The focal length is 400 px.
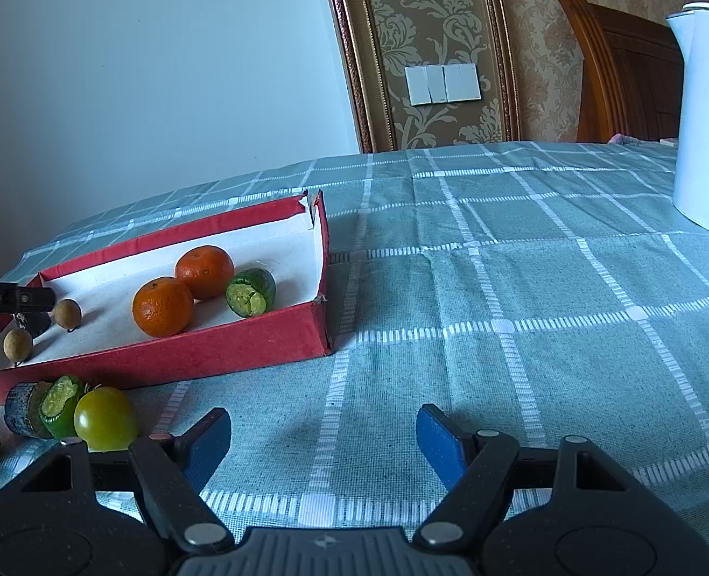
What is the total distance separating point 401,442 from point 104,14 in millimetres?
1043

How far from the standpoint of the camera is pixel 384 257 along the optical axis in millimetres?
305

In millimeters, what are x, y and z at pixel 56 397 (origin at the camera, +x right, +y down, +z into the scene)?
(-161, 57, 168)

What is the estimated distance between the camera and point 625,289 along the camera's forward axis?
0.22 metres

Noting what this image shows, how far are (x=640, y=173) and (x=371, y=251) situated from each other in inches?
16.33

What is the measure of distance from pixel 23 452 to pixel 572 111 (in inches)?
50.01

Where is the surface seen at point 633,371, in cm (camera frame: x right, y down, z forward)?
(14.2, 3.8, 16.4)

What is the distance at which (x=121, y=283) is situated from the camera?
1.123 feet

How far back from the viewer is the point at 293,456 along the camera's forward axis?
157 mm

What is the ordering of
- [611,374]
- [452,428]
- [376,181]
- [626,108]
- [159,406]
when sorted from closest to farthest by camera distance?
[452,428] < [611,374] < [159,406] < [376,181] < [626,108]

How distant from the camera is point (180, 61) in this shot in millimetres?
742

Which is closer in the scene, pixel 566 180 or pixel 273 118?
pixel 566 180

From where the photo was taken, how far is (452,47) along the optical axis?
2.533ft

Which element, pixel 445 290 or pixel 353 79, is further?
pixel 353 79

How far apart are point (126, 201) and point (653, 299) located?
1014 millimetres

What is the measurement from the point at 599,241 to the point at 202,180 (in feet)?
2.76

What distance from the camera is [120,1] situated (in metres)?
0.64

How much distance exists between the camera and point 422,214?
0.37m

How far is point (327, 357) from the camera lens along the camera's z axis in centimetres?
21.3

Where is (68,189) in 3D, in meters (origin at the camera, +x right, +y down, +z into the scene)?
(-0.710, -0.266, 0.804)

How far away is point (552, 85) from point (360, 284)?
38.85 inches

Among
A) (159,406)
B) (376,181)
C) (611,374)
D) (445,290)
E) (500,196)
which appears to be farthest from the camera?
(376,181)

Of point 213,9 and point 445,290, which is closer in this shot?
point 445,290
